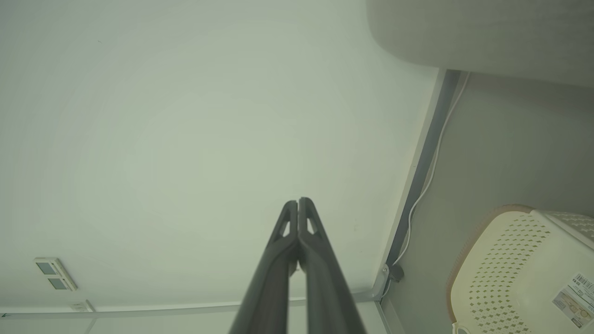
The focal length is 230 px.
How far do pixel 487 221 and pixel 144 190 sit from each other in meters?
0.85

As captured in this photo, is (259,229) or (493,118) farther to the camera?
(259,229)

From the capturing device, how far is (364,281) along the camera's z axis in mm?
1051

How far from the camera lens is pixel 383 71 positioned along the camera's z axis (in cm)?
60.9

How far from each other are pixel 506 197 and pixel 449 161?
20.2cm

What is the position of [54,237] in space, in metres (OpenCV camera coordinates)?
(-0.812, 0.180, 0.740)

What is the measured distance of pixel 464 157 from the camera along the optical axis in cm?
61.5

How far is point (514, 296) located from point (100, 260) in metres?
1.22

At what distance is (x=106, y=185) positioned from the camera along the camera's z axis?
0.67 m

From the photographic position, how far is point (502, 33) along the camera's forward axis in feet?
0.56

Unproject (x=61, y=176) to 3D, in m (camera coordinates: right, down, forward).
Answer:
(-0.679, -0.021, 0.641)

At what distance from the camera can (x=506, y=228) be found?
0.39 metres

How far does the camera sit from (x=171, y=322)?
3.053 feet

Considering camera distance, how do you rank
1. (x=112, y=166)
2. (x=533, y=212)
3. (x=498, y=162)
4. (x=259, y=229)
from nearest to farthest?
(x=533, y=212) → (x=498, y=162) → (x=112, y=166) → (x=259, y=229)

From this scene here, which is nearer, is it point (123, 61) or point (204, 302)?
point (123, 61)

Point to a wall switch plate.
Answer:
(54, 274)

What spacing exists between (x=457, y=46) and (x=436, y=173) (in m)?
0.59

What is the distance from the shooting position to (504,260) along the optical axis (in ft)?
1.43
